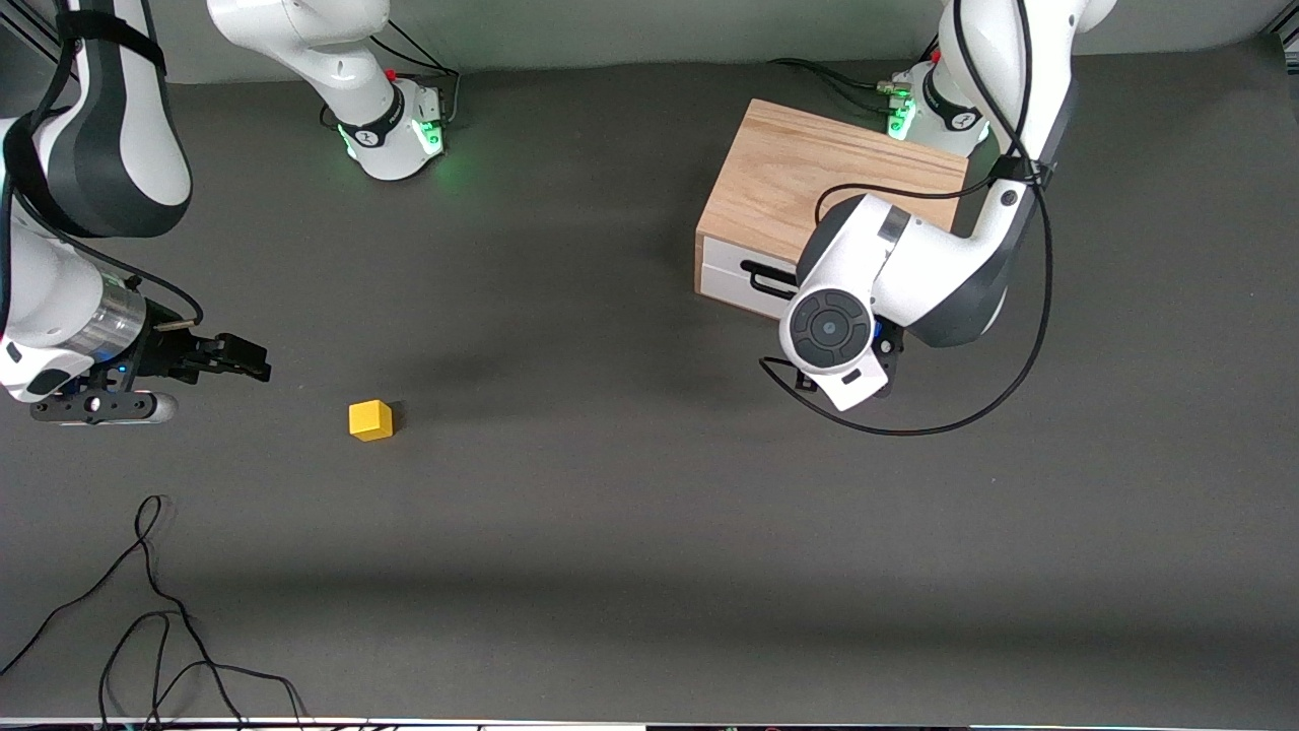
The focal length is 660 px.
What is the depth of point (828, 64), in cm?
131.3
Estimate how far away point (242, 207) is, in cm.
126.3
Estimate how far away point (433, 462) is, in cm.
107.1
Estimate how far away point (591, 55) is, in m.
1.333
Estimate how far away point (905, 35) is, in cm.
128.6
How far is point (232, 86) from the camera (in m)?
1.372
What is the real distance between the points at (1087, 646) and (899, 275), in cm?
71.7
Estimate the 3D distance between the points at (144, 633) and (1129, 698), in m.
1.422
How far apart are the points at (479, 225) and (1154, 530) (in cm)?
120.2
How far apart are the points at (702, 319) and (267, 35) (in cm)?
77.7
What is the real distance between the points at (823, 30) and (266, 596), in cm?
138.1
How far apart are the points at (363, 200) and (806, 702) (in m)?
1.144
